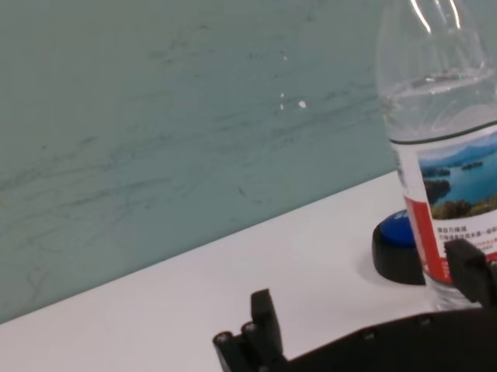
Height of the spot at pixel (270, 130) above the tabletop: 105 mm.
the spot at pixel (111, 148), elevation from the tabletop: 146 mm.
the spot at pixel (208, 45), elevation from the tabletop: 220 mm.
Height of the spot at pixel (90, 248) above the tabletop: 45 mm.
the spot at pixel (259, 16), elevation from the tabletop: 234 mm.
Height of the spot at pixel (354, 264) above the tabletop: 0 mm.
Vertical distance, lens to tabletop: 196 mm.
